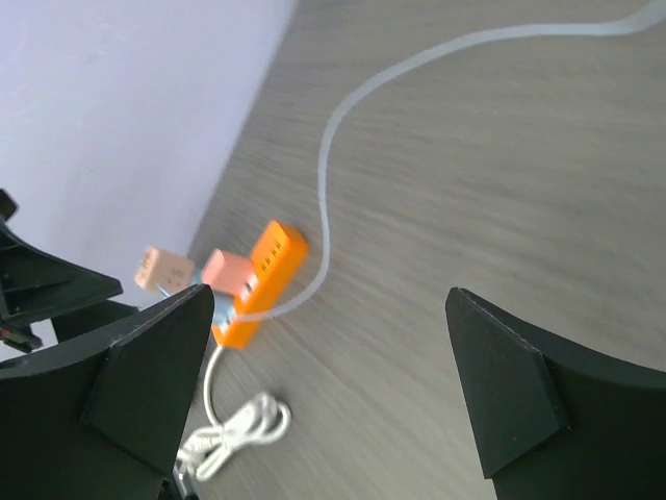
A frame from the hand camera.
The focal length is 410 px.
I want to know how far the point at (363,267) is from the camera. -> It's roughly 38.8 cm from the lens.
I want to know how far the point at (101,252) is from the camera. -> It's roughly 65.5 cm from the lens.
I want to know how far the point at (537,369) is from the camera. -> It's roughly 8.3 cm from the lens.
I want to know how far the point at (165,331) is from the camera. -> It's roughly 11.0 cm from the lens.
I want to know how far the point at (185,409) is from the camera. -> It's roughly 12.6 cm from the lens.
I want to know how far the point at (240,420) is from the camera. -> It's roughly 41.7 cm from the lens.
